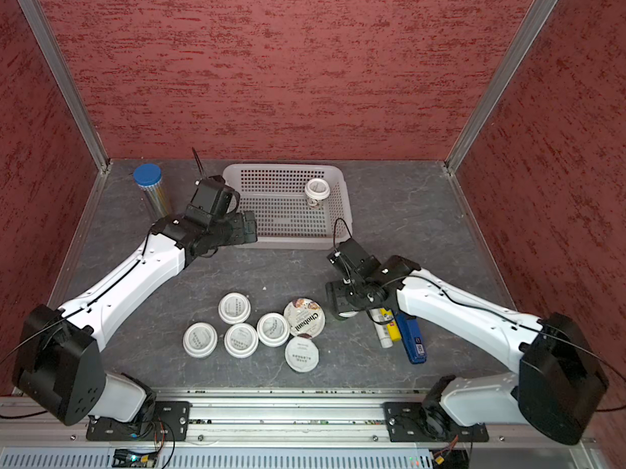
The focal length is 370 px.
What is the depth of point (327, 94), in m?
1.067
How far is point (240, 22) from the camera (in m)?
0.898
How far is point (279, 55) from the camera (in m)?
0.973
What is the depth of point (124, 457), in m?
0.730
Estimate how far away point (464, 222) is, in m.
1.094
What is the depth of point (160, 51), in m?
0.963
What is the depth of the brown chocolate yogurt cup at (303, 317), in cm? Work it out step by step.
True span ≈ 8.9 cm
Edge pixels: (303, 297), (303, 337)
Apparent span = 337 − 297 = 40 px
Depth = focal length × true span / apparent span = 370 × 8.9 / 40 = 82.3 cm
